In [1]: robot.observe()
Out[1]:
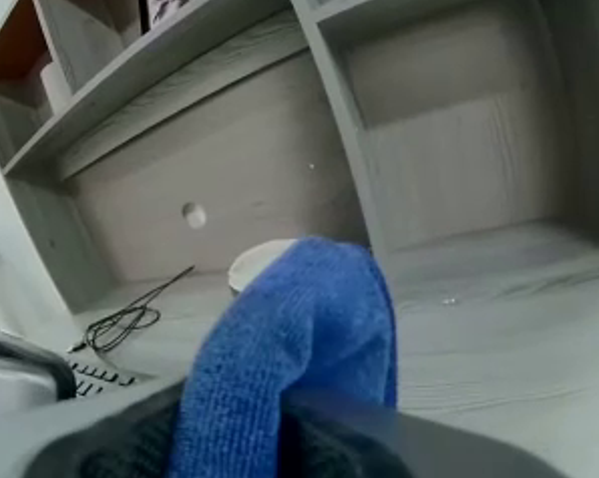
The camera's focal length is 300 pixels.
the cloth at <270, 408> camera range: 8 centimetres
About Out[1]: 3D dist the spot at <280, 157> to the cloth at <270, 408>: 38 centimetres
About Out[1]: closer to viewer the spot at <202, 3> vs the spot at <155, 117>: the spot at <202, 3>
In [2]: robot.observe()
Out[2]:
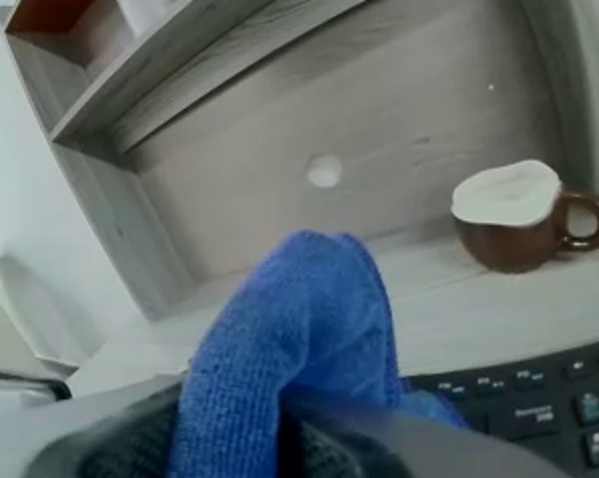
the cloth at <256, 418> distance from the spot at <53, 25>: 63 centimetres
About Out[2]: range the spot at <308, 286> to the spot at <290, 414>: 4 centimetres
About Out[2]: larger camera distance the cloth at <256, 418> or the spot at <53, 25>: the spot at <53, 25>
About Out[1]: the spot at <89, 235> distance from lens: 59 centimetres
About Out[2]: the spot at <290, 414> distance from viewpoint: 9 centimetres
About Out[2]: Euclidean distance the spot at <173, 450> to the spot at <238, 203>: 42 centimetres
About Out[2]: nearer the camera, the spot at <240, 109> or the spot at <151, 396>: the spot at <151, 396>
